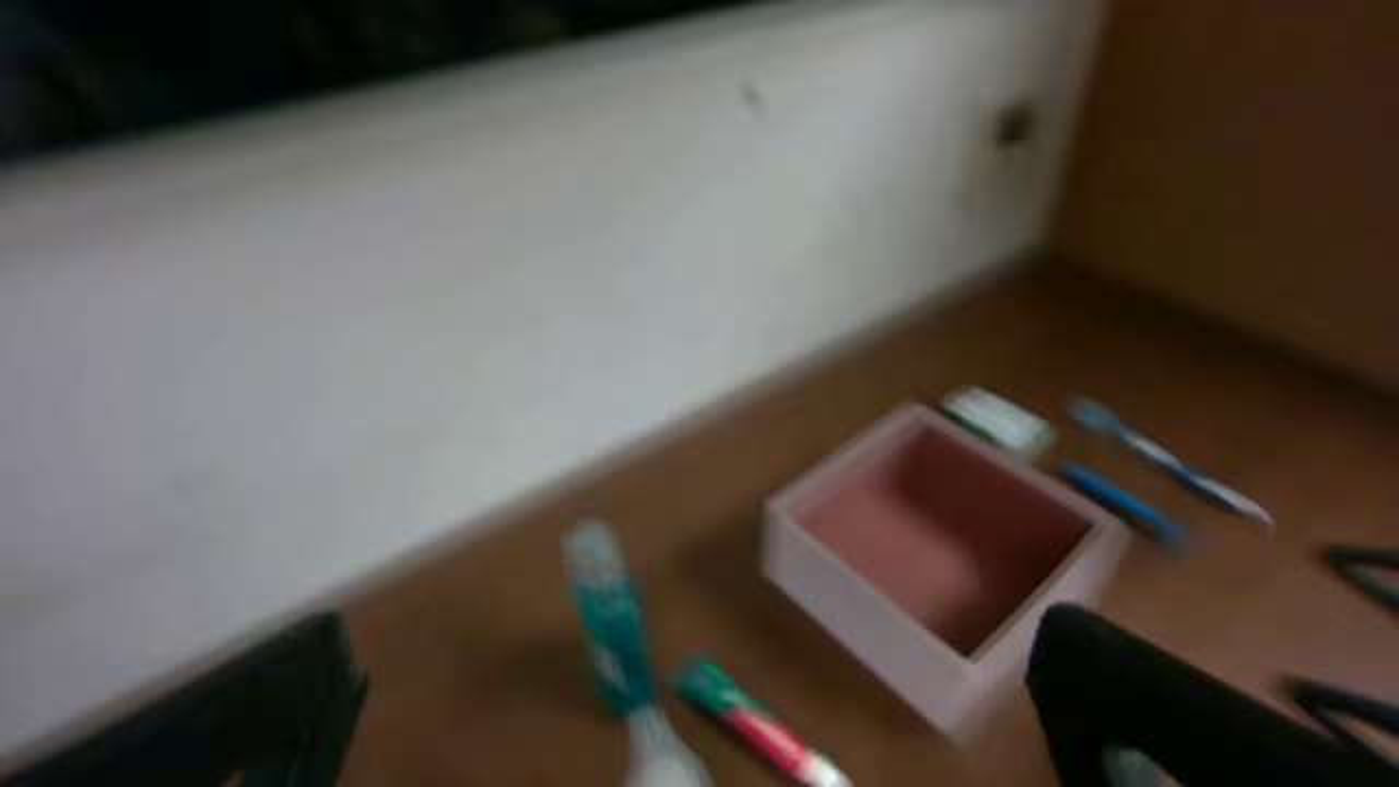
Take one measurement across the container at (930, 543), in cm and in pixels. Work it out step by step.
Real size ≈ 21.6 cm
Edges: (845, 647), (1014, 460)
Apparent size = √((1014 - 845)² + (647 - 460)²) = 252 px
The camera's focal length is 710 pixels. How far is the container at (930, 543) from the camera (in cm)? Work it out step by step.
Distance from the camera = focal length × real size / apparent size = 710 × 21.6 / 252 = 60.9 cm
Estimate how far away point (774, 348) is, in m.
0.840
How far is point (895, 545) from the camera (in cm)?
65.5
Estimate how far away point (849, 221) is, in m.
0.804
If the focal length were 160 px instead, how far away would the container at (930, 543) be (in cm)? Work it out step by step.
Distance from the camera = focal length × real size / apparent size = 160 × 21.6 / 252 = 13.7 cm
